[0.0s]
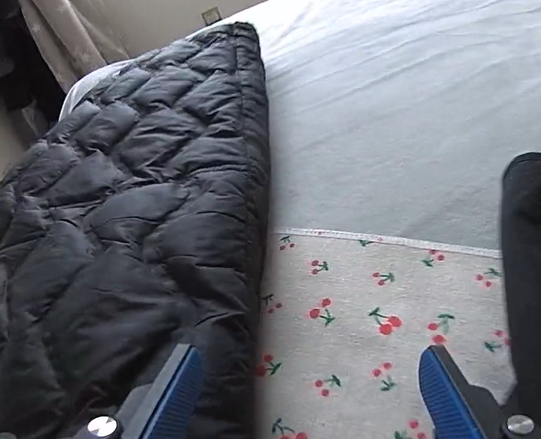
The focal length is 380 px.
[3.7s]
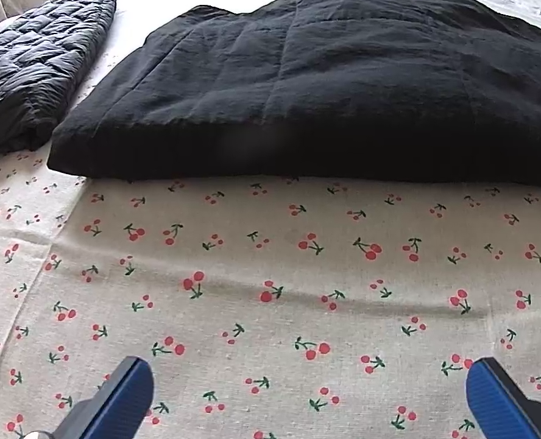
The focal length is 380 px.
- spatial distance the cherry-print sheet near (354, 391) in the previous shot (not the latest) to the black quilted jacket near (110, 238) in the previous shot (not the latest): 15.1 centimetres
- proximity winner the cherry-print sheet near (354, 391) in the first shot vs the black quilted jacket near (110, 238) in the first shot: the cherry-print sheet
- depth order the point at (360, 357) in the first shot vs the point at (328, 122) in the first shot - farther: the point at (328, 122) in the first shot
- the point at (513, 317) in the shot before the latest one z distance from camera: 13.2 centimetres
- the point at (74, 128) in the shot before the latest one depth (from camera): 33.7 centimetres
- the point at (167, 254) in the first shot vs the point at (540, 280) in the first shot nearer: the point at (540, 280) in the first shot
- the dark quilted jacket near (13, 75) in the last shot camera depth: 35.8 centimetres
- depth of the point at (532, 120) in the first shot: 22.7 centimetres
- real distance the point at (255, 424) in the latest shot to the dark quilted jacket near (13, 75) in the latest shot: 46.5 centimetres
